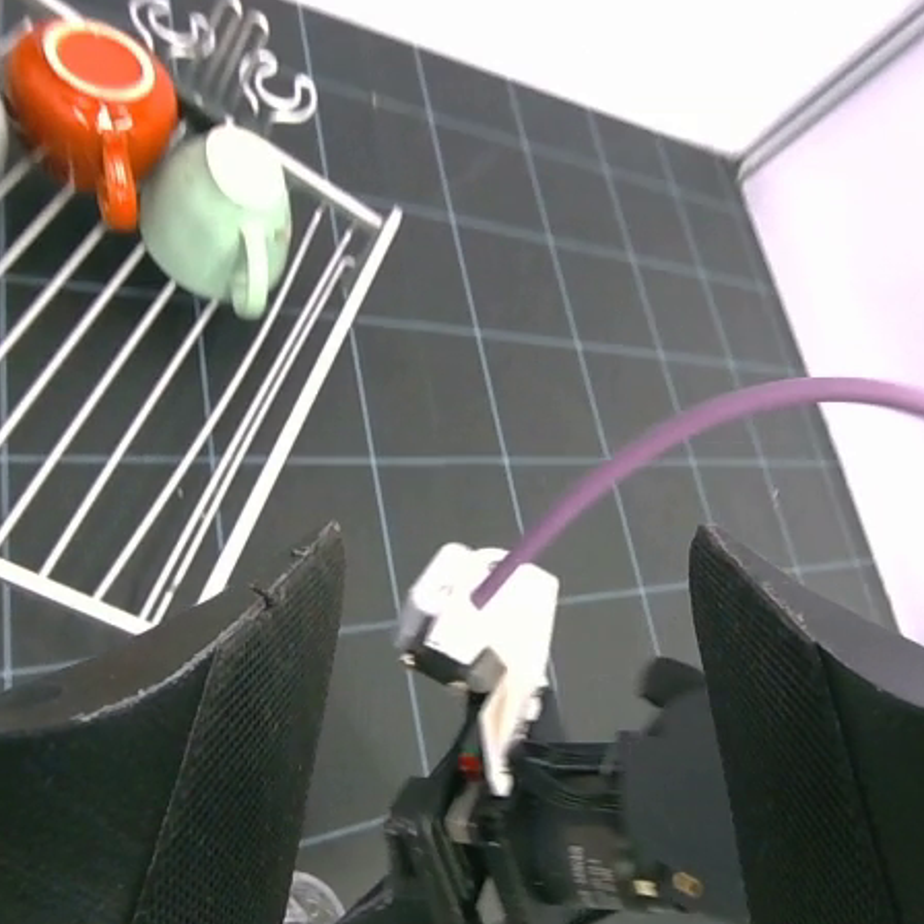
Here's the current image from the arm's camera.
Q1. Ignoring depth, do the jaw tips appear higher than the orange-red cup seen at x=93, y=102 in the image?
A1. no

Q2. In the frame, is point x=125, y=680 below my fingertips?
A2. yes

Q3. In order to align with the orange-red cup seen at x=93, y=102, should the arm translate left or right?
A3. left

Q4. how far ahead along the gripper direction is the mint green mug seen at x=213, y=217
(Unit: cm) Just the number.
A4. 28.8

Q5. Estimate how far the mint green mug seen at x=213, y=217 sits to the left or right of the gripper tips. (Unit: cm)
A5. left by 16.5

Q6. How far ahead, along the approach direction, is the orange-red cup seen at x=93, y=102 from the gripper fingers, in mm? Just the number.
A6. 311

